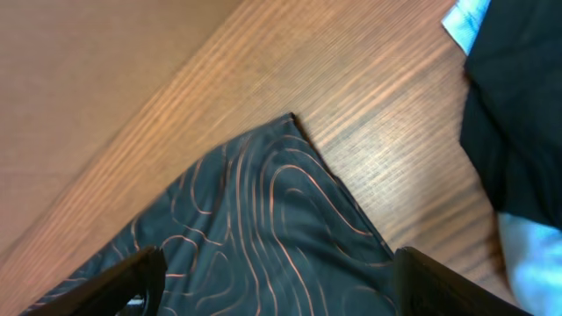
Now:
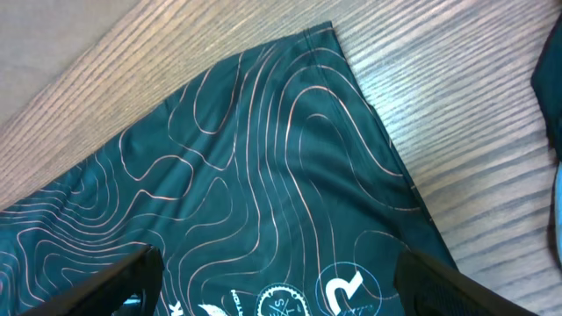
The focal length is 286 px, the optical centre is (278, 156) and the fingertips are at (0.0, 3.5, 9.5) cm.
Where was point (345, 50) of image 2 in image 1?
[309, 132]
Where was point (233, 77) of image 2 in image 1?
[220, 165]
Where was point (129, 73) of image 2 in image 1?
[136, 167]
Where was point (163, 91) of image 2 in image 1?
[165, 180]
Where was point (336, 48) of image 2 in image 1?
[299, 134]
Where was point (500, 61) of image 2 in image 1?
[432, 128]
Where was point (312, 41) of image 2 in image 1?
[279, 130]
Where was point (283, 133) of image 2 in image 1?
[267, 208]
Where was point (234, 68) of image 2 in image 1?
[221, 157]
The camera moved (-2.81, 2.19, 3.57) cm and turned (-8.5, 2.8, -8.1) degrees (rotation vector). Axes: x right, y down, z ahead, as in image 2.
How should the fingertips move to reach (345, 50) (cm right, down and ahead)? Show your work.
Same point in image 1: (309, 132)
Lens distortion: small
Without the rotation = (309, 132) rotated by (8.5, -2.8, 8.1) degrees = (302, 93)
Disparity in x = 302 − 345 = -43 px
Pixels from centre = 302 − 278 = 24 px
Depth = (focal length × move right − pixels from centre × move ahead) ÷ disparity = (286 × (-2.81) − 24 × 3.57) ÷ (-43) = (-803.66 − 85.68) ÷ (-43) = -889.34 ÷ (-43) = 20.7 cm
Right of the camera = (x − centre x) × depth ÷ focal length = (345 − 278) × 20.7 ÷ 286 = 4.8 cm
Down from the camera = (y − centre y) × depth ÷ focal length = (50 − 156) × 20.7 ÷ 286 = -7.7 cm
Offset = (right, down, depth) − fingertips = (4.8, -7.7, 20.7) − (0.0, 3.5, 9.5) = (4.8, -11.2, 11.2) cm
Between the fingers? no
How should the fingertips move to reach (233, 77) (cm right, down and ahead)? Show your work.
Same point in image 1: (220, 165)
Lens distortion: small
Without the rotation = (220, 165) rotated by (8.5, -2.8, 8.1) degrees = (207, 113)
Disparity in y = 113 − 77 = 36 px
Pixels from centre = 113 − 156 = -43 px
Depth = (focal length × move down − pixels from centre × move ahead) ÷ disparity = (286 × 2.19 − (-43) × 3.57) ÷ 36 = (626.34 − (-153.51)) ÷ 36 = 779.85 ÷ 36 = 21.7 cm
Right of the camera = (x − centre x) × depth ÷ focal length = (233 − 278) × 21.7 ÷ 286 = -3.4 cm
Down from the camera = (y − centre y) × depth ÷ focal length = (77 − 156) × 21.7 ÷ 286 = -6.0 cm
Offset = (right, down, depth) − fingertips = (-3.4, -6.0, 21.7) − (0.0, 3.5, 9.5) = (-3.4, -9.5, 12.2) cm
Between the fingers? no
